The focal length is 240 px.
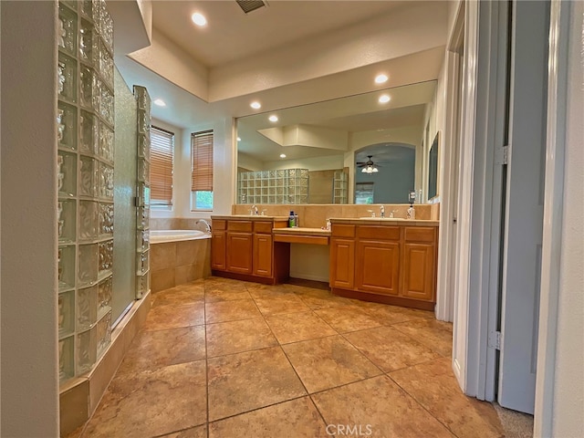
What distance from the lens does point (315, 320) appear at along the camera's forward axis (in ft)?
6.96

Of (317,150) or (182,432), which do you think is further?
(317,150)

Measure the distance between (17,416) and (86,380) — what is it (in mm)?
352

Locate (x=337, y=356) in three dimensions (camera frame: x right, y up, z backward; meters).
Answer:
(0.29, -0.89, -1.57)

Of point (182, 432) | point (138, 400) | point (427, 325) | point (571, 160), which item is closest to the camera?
point (571, 160)

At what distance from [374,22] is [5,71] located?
2.72m

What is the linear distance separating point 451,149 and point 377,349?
1675 millimetres

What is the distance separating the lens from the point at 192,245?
3.32 m

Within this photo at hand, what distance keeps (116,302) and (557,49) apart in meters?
2.23

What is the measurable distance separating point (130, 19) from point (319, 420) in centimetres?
287

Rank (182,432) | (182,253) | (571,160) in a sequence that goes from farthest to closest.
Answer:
(182,253) → (182,432) → (571,160)

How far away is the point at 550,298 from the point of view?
60 centimetres

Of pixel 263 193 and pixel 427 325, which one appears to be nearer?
pixel 427 325

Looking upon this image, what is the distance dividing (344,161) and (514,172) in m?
2.25

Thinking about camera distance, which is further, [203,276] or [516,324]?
[203,276]

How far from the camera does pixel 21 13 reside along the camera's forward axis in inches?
28.5

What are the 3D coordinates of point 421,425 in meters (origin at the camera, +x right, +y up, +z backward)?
(0.56, -0.90, -1.05)

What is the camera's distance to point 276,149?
373 cm

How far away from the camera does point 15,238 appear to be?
72cm

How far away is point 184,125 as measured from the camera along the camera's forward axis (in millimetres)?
4227

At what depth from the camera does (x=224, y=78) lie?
10.4 feet

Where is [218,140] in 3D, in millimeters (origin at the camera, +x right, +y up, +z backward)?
(-1212, 1287, -4012)

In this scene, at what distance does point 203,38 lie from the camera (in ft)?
8.86
